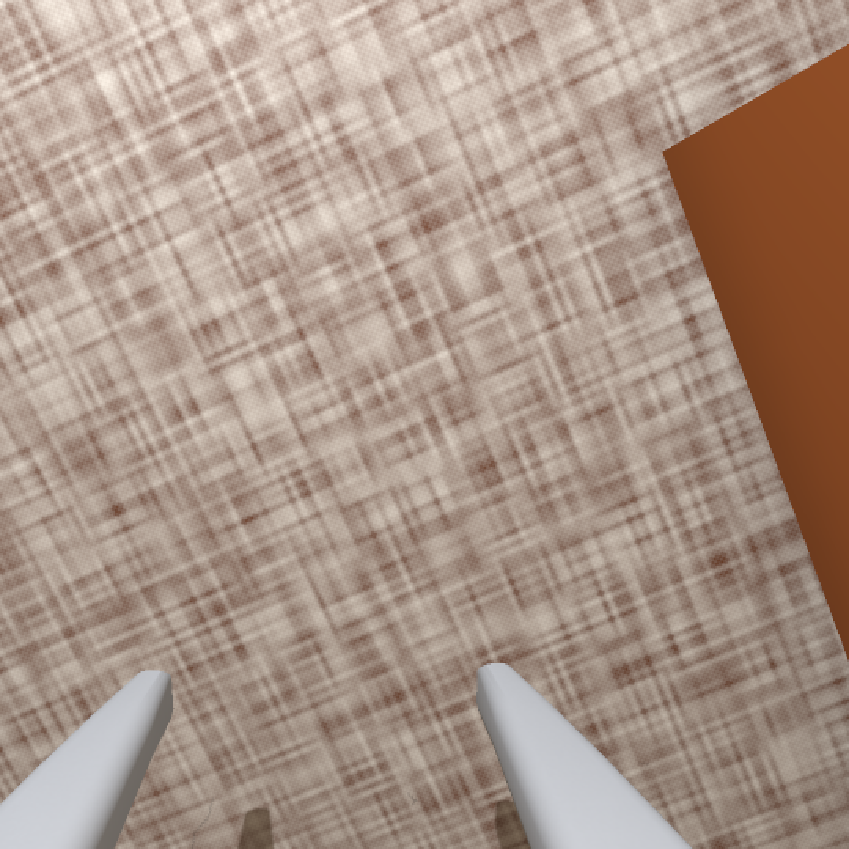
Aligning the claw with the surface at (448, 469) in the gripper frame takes 4.1 centimetres to the right and 2.8 centimetres up.
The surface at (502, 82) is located 19.0 centimetres from the end effector's fingertips.
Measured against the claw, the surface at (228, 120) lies left.
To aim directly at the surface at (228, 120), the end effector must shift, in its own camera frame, up.
